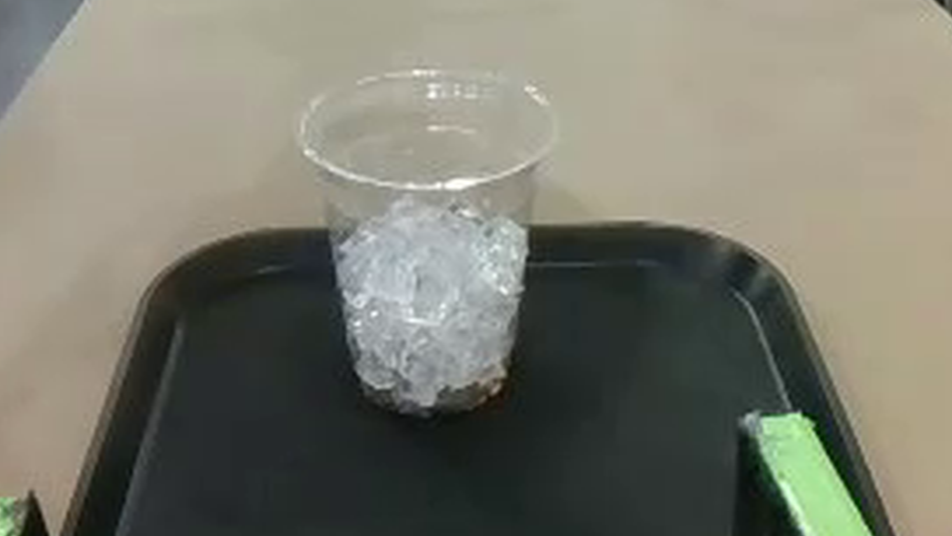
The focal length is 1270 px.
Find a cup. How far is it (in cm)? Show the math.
Pixel: (407, 145)
Opposite edges: (427, 71), (427, 411)
Apparent span = 411 - 71 = 340 px
True span: about 12.5 cm
Depth = focal length * true span / apparent span = 1270 * 12.5 / 340 = 46.7 cm
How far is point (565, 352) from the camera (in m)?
0.490
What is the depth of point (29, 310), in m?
0.536
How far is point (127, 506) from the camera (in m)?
0.422
